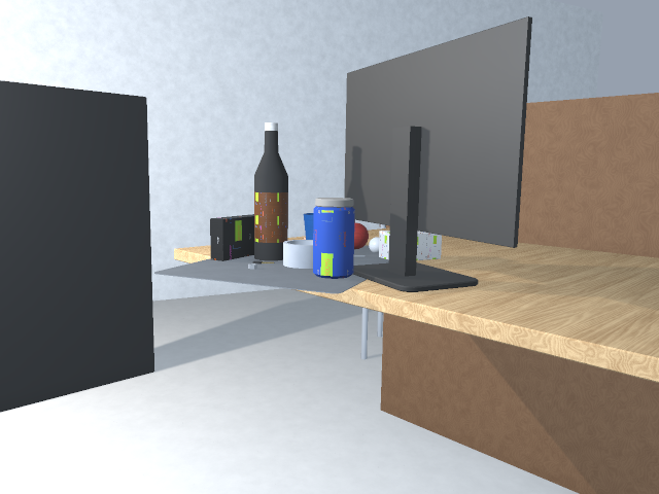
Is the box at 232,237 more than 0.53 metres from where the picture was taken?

Yes

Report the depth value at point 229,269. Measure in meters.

1.097 metres

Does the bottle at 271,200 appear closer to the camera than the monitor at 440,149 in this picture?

No

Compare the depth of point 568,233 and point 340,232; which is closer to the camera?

Point 340,232

